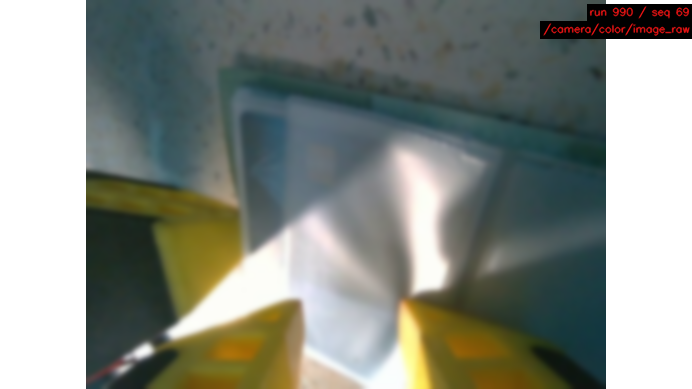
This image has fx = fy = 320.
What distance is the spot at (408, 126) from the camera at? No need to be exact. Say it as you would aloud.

Seven centimetres.

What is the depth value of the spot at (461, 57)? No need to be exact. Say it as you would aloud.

Seven centimetres.

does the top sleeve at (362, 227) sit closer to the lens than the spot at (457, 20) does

No.

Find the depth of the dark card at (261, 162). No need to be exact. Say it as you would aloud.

Ten centimetres.

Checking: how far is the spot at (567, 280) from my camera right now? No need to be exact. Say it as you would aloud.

Six centimetres.

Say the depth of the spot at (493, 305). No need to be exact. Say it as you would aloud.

Eight centimetres.

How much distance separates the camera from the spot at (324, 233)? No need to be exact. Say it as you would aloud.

Nine centimetres.

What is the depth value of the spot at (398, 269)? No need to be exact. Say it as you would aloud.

Nine centimetres.

